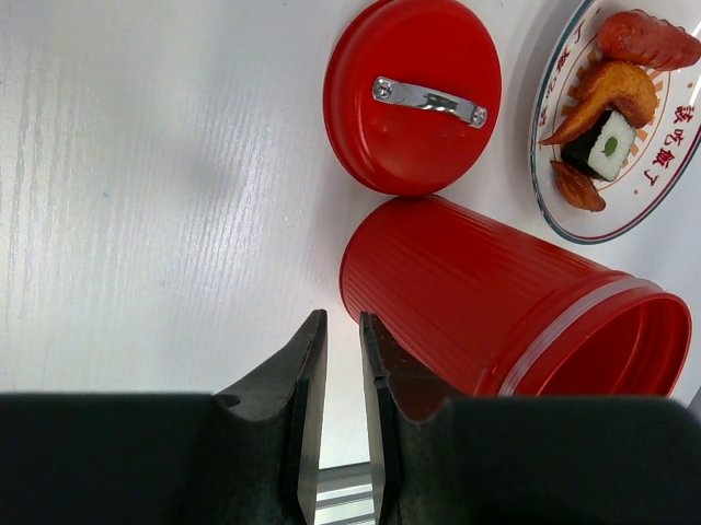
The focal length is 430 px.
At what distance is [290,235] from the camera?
250mm

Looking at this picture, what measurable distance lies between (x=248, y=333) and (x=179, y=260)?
2.50 inches

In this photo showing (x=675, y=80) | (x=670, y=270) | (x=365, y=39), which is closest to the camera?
(x=365, y=39)

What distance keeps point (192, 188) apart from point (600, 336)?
22.4 centimetres

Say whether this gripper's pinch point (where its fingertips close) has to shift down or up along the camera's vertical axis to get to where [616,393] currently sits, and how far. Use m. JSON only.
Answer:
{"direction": "down", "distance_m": 0.046}

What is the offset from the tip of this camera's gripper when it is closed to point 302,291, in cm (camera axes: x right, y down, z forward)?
(-2.9, -0.4, 12.0)

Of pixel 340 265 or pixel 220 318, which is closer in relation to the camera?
pixel 220 318

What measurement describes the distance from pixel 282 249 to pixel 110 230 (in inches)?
3.51

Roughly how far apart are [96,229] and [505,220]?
26.7 centimetres

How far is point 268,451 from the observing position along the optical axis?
1.93 inches

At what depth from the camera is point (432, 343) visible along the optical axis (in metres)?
0.20

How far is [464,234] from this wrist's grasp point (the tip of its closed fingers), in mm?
99

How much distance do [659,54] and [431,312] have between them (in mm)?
249

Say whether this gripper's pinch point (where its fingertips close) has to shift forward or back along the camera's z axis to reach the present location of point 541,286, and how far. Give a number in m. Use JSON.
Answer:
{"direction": "forward", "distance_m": 0.022}

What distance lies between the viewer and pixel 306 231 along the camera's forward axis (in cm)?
25.4

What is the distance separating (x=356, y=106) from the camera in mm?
216

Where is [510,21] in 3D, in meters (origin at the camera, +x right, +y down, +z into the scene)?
(0.097, -0.150, 0.258)

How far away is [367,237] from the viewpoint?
10.13 inches

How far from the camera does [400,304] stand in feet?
0.72

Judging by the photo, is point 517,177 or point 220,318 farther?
point 517,177

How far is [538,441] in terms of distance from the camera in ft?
0.10

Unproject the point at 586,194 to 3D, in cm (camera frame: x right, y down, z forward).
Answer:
(17.3, -5.3, 31.3)

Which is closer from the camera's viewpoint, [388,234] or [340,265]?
[388,234]

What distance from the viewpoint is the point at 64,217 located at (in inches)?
7.73

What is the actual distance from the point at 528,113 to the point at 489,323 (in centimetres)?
18.8

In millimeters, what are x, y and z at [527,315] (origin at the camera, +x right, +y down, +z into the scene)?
(67, 19, 163)

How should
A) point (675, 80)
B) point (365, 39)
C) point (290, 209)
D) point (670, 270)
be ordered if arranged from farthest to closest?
point (670, 270) → point (675, 80) → point (290, 209) → point (365, 39)
